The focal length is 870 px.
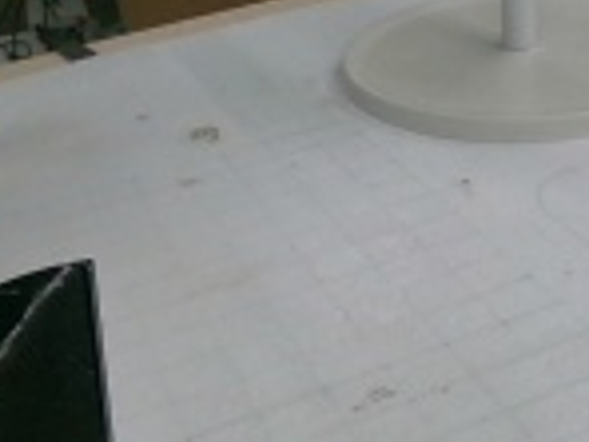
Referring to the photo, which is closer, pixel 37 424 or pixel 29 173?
pixel 37 424

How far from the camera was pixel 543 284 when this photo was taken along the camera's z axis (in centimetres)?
31.8

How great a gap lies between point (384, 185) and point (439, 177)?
0.085 feet

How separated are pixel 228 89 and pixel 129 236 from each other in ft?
0.546

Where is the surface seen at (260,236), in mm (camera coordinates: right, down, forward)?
(-14, 7, 378)

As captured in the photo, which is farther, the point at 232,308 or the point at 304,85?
the point at 304,85

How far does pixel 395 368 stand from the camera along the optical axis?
29.0 centimetres

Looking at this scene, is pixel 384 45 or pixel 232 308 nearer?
pixel 232 308

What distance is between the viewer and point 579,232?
1.130ft

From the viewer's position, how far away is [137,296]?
351mm

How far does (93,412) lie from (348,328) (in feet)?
0.721

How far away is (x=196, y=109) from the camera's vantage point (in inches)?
20.23

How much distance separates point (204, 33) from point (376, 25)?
0.454 feet

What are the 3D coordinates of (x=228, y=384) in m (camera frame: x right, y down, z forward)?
(-0.022, 0.056, 0.295)

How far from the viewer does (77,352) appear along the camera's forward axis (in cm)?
9.5

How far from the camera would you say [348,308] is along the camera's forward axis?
32.3 cm

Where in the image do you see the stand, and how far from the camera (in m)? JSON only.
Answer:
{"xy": [531, 57], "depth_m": 0.485}

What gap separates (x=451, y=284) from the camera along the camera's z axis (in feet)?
1.070
